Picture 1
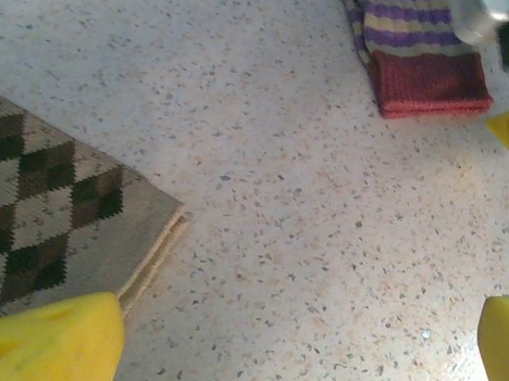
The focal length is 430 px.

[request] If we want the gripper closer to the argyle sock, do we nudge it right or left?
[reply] left
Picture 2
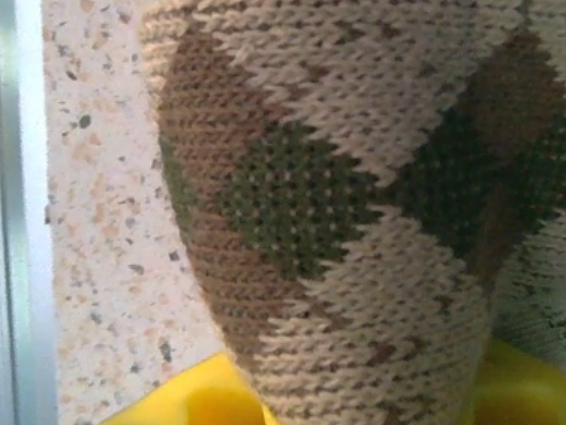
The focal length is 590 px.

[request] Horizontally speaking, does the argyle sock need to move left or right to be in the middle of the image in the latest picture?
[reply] left
